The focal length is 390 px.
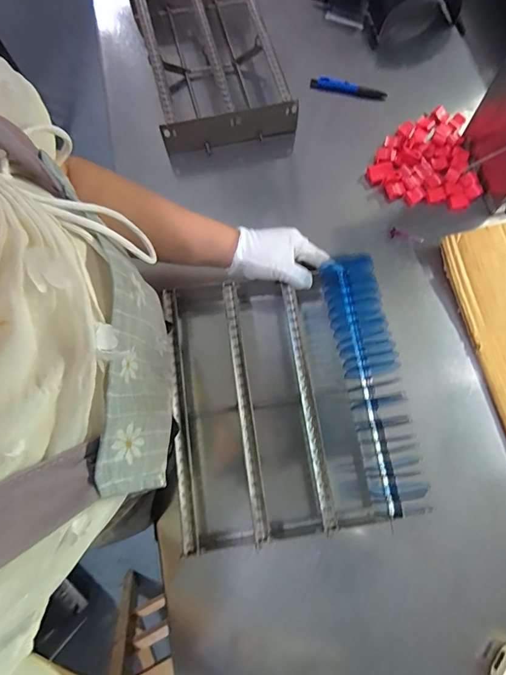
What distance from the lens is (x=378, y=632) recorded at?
482 millimetres

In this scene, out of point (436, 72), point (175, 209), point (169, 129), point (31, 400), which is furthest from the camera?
point (436, 72)

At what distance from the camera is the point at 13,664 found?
0.636 feet

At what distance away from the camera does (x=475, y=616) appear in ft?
1.50

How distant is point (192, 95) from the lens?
2.194ft

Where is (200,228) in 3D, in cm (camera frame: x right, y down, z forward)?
(-6.1, -12.8, 46.5)

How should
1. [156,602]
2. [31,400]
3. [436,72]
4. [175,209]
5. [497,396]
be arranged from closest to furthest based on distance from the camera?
1. [31,400]
2. [175,209]
3. [497,396]
4. [436,72]
5. [156,602]

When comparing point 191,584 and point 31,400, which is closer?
point 31,400

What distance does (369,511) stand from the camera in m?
0.48

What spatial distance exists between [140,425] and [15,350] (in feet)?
0.30

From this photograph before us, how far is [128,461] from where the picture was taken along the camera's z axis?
0.863ft

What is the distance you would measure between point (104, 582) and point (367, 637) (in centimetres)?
103.4

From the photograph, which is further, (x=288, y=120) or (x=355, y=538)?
(x=288, y=120)

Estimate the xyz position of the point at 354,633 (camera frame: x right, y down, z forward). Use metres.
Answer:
(0.129, 0.375, 0.492)

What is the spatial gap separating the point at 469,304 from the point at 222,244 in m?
0.36

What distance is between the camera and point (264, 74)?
0.71 meters

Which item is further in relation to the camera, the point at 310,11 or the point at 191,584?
the point at 310,11

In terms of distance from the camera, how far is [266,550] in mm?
571

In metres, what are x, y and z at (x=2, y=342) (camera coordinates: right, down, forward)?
(-0.131, 0.003, 0.216)

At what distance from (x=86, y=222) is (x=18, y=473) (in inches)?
6.01

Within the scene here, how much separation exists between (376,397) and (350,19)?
2.351ft

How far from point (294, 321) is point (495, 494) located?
13.21 inches

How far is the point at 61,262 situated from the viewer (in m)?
0.24
